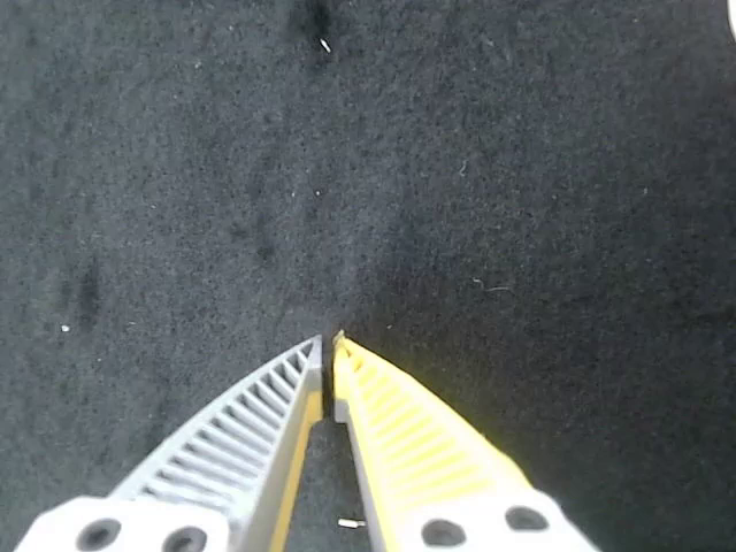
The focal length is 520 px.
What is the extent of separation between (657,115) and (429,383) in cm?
8.9

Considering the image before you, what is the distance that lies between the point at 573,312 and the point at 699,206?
0.129 ft

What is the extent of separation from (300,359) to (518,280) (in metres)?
0.060

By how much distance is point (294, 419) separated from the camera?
4.03 inches

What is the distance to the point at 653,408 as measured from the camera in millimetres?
125

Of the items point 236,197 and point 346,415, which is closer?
point 346,415

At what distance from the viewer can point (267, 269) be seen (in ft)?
0.493

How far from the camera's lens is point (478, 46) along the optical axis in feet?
0.472

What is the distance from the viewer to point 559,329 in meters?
0.132

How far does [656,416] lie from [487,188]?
0.226ft

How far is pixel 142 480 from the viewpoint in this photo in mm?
82

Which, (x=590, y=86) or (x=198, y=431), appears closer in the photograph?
(x=198, y=431)

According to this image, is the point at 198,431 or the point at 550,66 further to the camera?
the point at 550,66

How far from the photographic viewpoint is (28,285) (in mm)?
167

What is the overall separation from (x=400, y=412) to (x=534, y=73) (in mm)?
97

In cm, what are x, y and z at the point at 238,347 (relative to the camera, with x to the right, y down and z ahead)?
(-3.4, 2.2, 15.0)

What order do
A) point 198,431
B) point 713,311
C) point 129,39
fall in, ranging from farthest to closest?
1. point 129,39
2. point 713,311
3. point 198,431

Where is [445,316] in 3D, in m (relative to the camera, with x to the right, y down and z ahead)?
(0.024, 0.012, 0.138)

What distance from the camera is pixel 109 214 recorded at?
16.4 centimetres

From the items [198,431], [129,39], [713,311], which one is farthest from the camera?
[129,39]

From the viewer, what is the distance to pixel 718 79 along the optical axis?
0.425 feet

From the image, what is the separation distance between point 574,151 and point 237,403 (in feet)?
0.339

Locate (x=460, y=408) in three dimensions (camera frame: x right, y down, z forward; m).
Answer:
(0.027, 0.036, 0.135)
